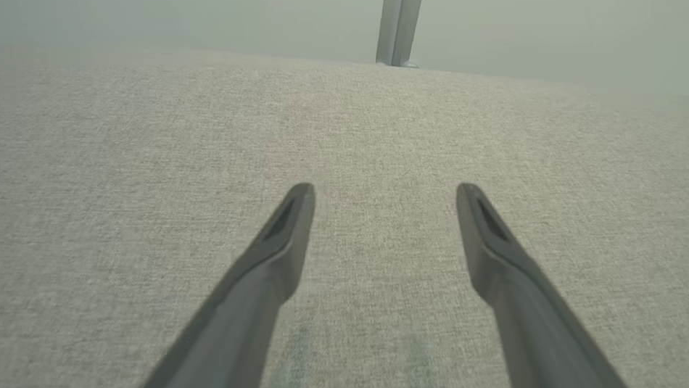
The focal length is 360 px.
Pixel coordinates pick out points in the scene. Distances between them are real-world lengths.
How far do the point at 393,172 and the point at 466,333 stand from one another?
10.4 centimetres

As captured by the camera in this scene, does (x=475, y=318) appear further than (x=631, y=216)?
No

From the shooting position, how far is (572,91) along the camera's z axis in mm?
364

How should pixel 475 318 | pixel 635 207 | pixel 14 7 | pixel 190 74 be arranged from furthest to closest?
pixel 14 7
pixel 190 74
pixel 635 207
pixel 475 318

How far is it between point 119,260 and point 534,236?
0.21 m

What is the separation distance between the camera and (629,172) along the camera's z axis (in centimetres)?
24.3

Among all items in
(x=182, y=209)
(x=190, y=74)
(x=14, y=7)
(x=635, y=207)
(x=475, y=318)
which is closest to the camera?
(x=475, y=318)

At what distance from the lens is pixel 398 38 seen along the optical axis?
0.65 m

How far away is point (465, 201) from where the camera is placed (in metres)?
0.10

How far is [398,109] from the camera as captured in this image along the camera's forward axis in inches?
11.04

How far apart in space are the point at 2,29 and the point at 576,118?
0.88 metres

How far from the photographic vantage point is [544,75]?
71.3 cm

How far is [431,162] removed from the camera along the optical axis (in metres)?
0.23

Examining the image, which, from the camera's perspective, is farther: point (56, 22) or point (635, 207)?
point (56, 22)

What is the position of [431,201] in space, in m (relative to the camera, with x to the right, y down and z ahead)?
(0.051, 0.004, 0.203)

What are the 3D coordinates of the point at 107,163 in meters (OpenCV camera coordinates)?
(-0.134, -0.018, 0.209)

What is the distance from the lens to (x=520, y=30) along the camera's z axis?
0.65 metres

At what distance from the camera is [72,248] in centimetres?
16.8

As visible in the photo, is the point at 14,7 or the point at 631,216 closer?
the point at 631,216

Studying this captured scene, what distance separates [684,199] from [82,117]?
0.42 metres

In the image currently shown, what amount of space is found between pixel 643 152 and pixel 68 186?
403 millimetres

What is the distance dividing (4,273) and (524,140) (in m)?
0.31

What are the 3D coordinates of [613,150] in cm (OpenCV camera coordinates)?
(21.8, -3.5, 26.2)
